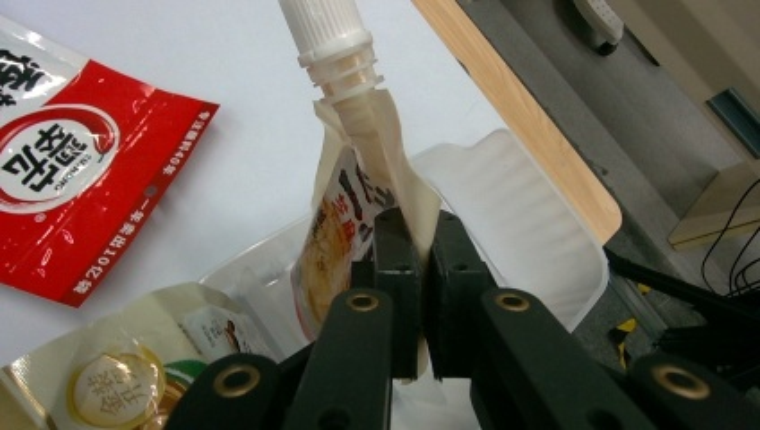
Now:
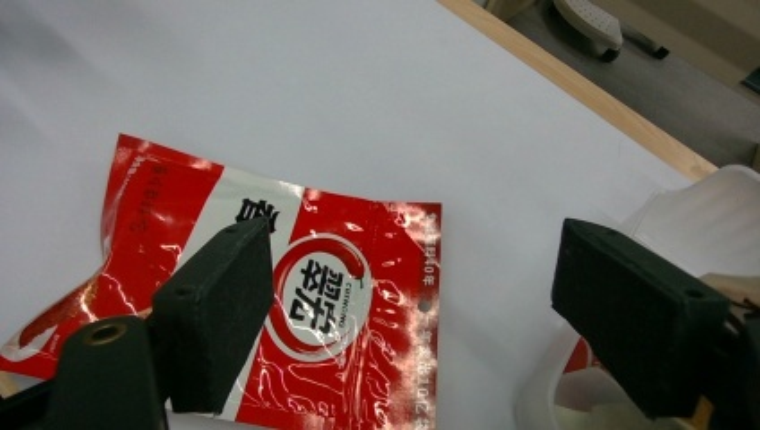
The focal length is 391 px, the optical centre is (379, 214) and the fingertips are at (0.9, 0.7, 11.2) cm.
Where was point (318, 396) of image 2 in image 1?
out of view
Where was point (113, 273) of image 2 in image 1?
out of view
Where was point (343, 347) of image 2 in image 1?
[49, 207]
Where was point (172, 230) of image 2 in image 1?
out of view
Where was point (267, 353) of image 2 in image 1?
out of view
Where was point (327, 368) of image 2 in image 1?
[19, 220]
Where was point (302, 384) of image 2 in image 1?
out of view
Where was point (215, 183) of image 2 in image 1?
out of view
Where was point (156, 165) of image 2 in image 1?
out of view
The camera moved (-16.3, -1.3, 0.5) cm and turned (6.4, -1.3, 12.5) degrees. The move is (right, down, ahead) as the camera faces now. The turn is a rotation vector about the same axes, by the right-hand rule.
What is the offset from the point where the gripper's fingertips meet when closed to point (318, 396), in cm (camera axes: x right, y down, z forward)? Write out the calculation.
In image 1: out of view, so can't triangulate
Depth by eye: about 20.7 cm
Right of the camera = (x - centre x) * depth / focal length = (318 - 379) * 20.7 / 391 = -3.2 cm
Down from the camera = (y - centre y) * depth / focal length = (396 - 214) * 20.7 / 391 = 9.6 cm
From the fingertips = (right, down, depth) - fingertips = (-3.2, 9.6, 20.7) - (0.9, 0.7, 11.2) = (-4.1, 8.9, 9.5) cm
Would the fingertips close on that exact spot? no
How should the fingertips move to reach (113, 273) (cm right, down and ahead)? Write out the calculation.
In image 1: out of view, so can't triangulate
Depth by eye: about 20.4 cm
Right of the camera = (x - centre x) * depth / focal length = (113 - 379) * 20.4 / 391 = -13.9 cm
Down from the camera = (y - centre y) * depth / focal length = (273 - 214) * 20.4 / 391 = 3.1 cm
From the fingertips = (right, down, depth) - fingertips = (-13.9, 3.1, 20.4) - (0.9, 0.7, 11.2) = (-14.8, 2.4, 9.2) cm
Would the fingertips close on that exact spot? no
